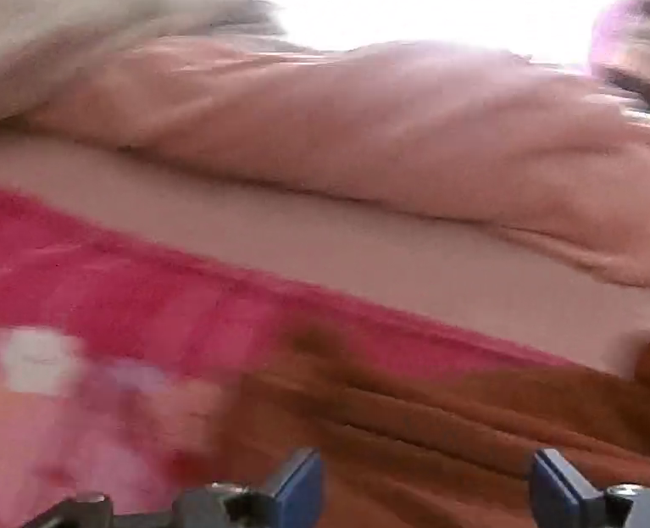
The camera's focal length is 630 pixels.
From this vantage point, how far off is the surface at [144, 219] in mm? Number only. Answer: 489
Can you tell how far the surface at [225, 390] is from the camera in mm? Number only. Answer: 334
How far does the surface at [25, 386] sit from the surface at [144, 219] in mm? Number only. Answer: 213
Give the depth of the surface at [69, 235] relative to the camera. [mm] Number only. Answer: 433
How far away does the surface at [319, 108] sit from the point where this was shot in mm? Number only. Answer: 573
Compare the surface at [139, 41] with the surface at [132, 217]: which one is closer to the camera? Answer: surface at [132, 217]
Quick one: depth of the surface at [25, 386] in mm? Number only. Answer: 299
